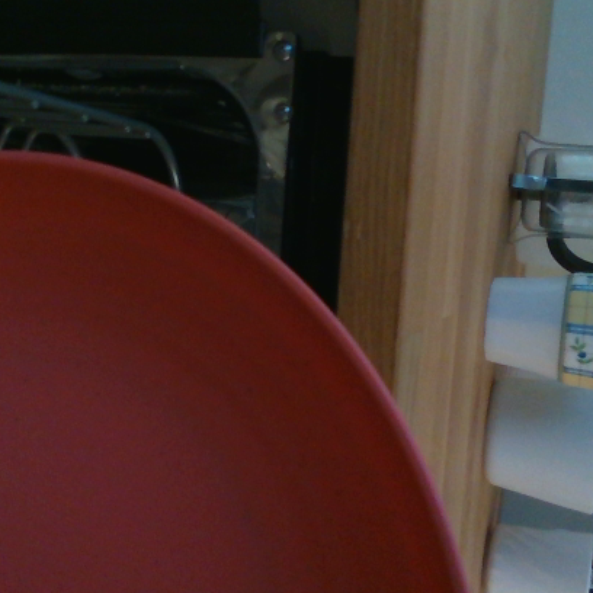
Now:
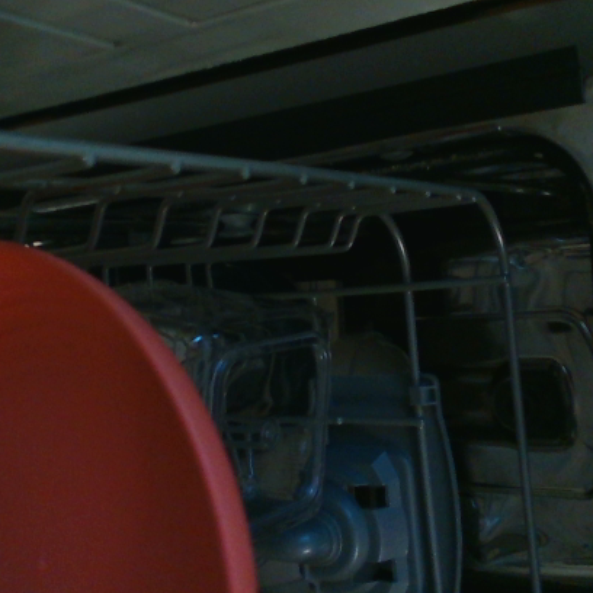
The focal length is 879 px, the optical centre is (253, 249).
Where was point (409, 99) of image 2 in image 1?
[97, 18]
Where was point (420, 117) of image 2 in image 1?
[107, 39]
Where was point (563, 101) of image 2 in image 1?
[241, 51]
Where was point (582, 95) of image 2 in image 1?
[259, 49]
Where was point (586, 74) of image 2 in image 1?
[266, 29]
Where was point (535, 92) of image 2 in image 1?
[217, 36]
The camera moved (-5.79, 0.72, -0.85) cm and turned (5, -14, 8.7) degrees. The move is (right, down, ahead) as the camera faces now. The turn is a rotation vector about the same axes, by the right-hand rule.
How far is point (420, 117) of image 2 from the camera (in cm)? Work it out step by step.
Match in image 1: (107, 39)
Lens distortion: small
Without the rotation = (107, 39) rotated by (-5, 14, -8.7) degrees = (300, 129)
Disparity in x = 300 - 420 = -120 px
Pixels from centre = 300 - 253 = 47 px
Depth = (focal length · move right - pixels from centre · move ahead) / disparity = (879 · (-5.79) - 47 · (-0.85)) / (-120) = (-5089.41 - (-39.95)) / (-120) = -5049.46 / (-120) = 42.1 cm
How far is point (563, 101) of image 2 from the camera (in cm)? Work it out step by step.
Match in image 1: (241, 51)
Lens distortion: small
Without the rotation = (241, 51) rotated by (-5, 14, -8.7) degrees = (433, 114)
Disparity in x = 433 - 563 = -130 px
Pixels from centre = 433 - 253 = 180 px
Depth = (focal length · move right - pixels from centre · move ahead) / disparity = (879 · (-5.79) - 180 · (-0.85)) / (-130) = (-5089.41 - (-153)) / (-130) = -4936.41 / (-130) = 38.0 cm
